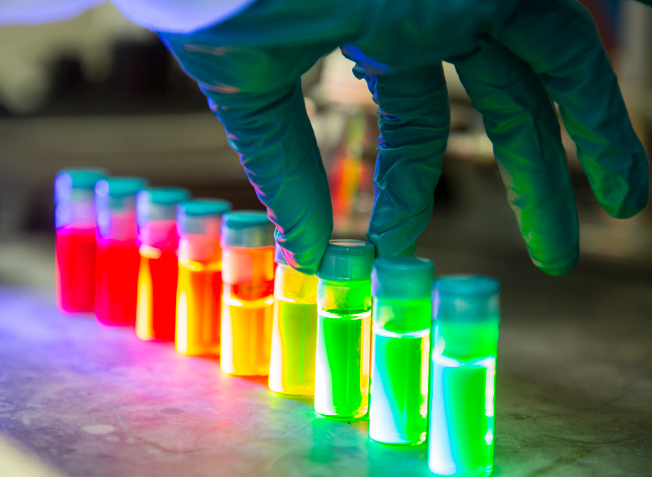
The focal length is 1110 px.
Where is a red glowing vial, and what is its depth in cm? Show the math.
Location: (116, 250)
Opposite edges: (115, 325), (118, 177)
Size in pixels = √((118 − 115)² + (325 − 177)²) = 148 px
Real size ≈ 5.1 cm
Distance = focal length × real size ÷ size in pixels = 1110 × 5.1 ÷ 148 = 38.2 cm
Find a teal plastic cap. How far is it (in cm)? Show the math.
Location: (467, 298)
Opposite edges: (434, 298), (500, 300)
Size in pixels = √((500 − 434)² + (300 − 298)²) = 66 px
Real size ≈ 1.6 cm
Distance = focal length × real size ÷ size in pixels = 1110 × 1.6 ÷ 66 = 26.9 cm
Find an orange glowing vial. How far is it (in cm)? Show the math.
Location: (246, 292)
Opposite edges: (246, 375), (248, 210)
Size in pixels = √((248 − 246)² + (375 − 210)²) = 165 px
Real size ≈ 4.9 cm
Distance = focal length × real size ÷ size in pixels = 1110 × 4.9 ÷ 165 = 33.0 cm
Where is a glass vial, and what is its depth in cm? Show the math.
Location: (400, 350)
Opposite edges: (397, 443), (403, 257)
Size in pixels = √((403 − 397)² + (443 − 257)²) = 186 px
Real size ≈ 4.8 cm
Distance = focal length × real size ÷ size in pixels = 1110 × 4.8 ÷ 186 = 28.6 cm
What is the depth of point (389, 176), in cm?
32.5
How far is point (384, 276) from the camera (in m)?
0.282
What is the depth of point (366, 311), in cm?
30.1
